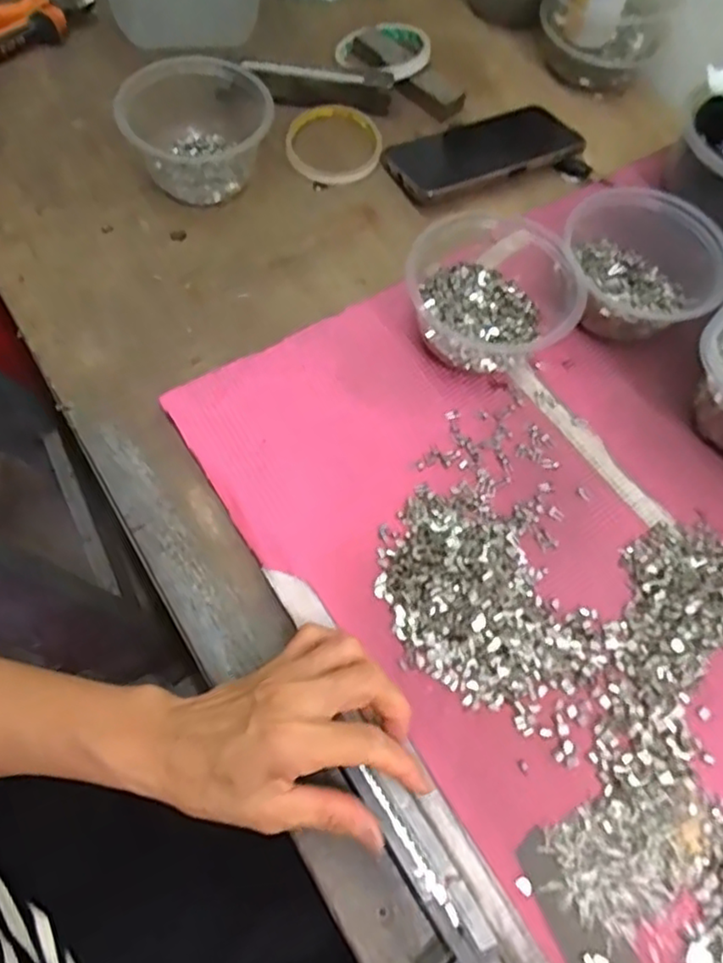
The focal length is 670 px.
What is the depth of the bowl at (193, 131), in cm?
52.9
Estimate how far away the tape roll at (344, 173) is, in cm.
57.4
